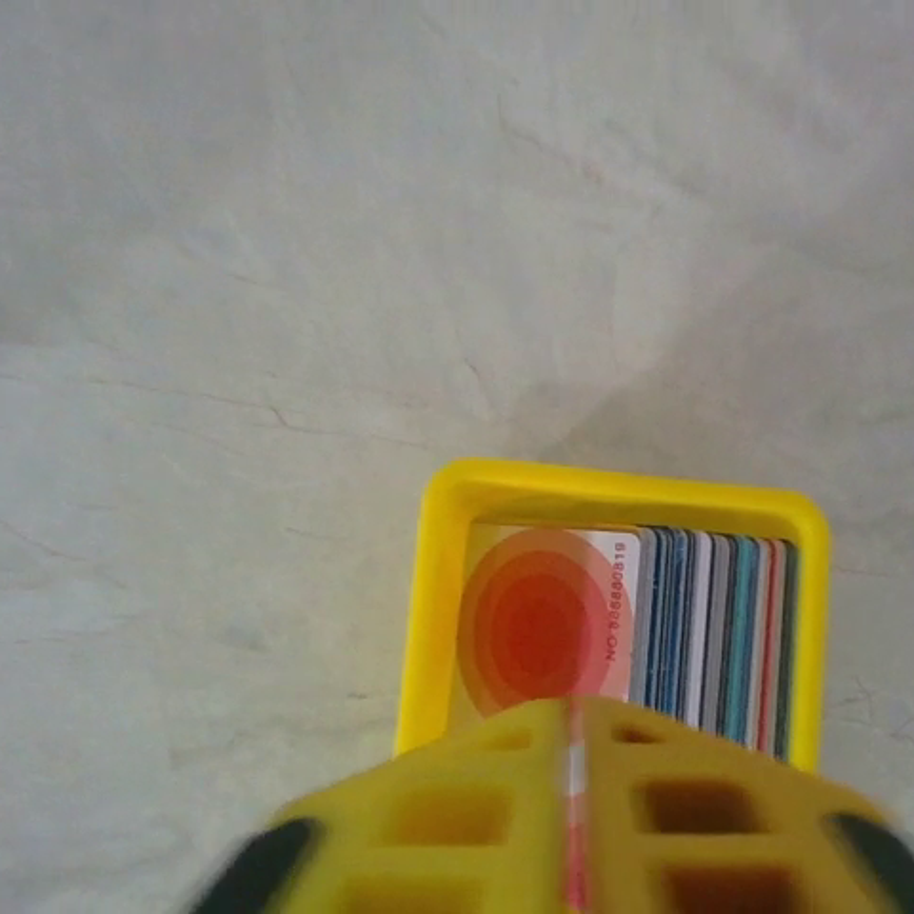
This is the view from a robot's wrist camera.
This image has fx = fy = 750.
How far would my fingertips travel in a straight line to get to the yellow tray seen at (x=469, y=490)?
8.9 cm
